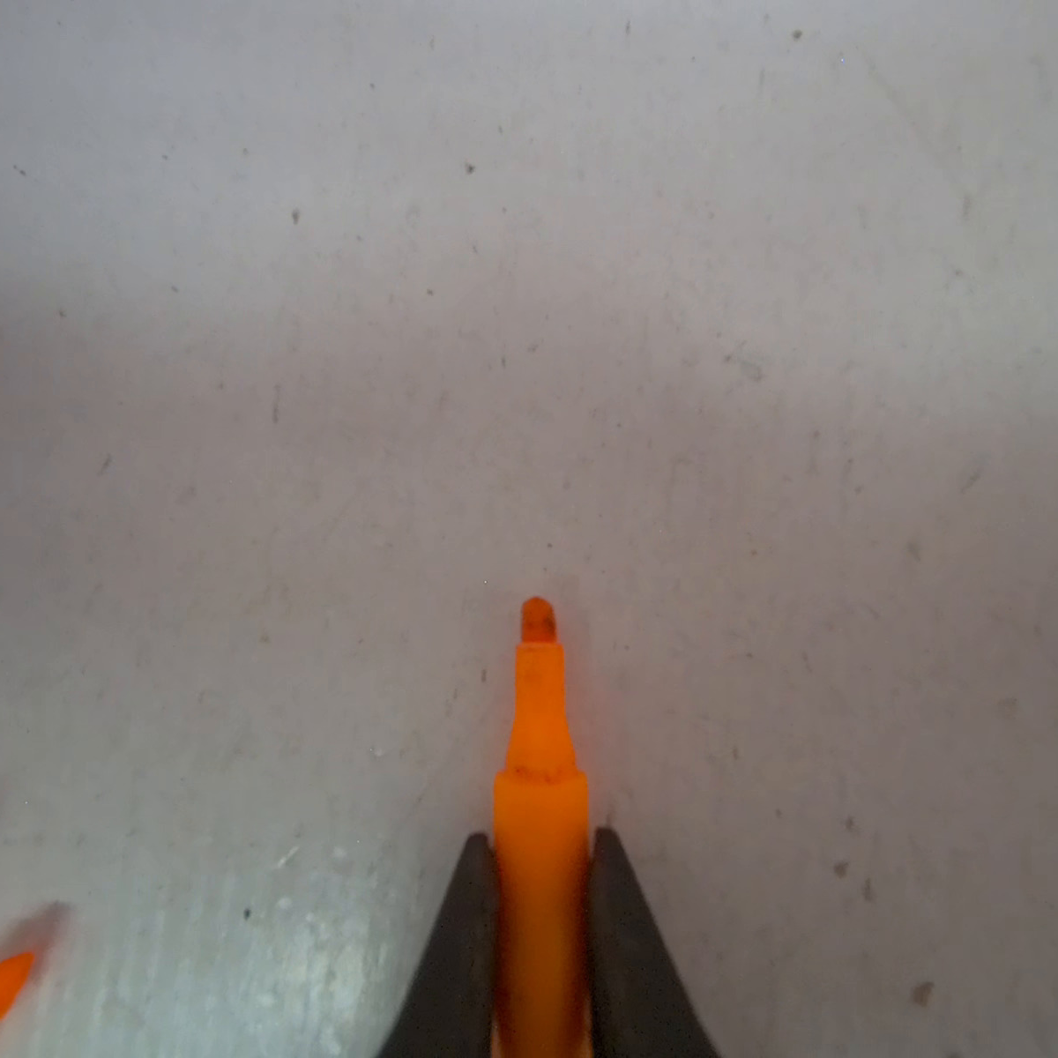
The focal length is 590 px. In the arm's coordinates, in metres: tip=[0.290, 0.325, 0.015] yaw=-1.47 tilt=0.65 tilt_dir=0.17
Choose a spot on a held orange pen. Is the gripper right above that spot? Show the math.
Held orange pen: at (540, 789)
Going straight down, the gripper lands at: (542, 865)
Error right in the image ≈ 0.000 m
Error up in the image ≈ 0.013 m
Image right, in the arm's axes = (cos(yaw), sin(yaw)) = (cos(-1.47), sin(-1.47)) = (0.101, -0.995)
Image up, in the arm's axes = (-sin(yaw), cos(yaw)) = (0.995, 0.101)
Move = error right × image right + error up × image up = 0.000 × (0.101, -0.995) + 0.013 × (0.995, 0.101) = (0.013, 0.001) m
Goal = tip + move = (0.290, 0.325) + (0.013, 0.001) = (0.303, 0.326) m
Distance to move = √(0.013² + 0.001²) = 0.013 m
Lined up (within 0.02 m)? 0.013 < 0.02, so yes
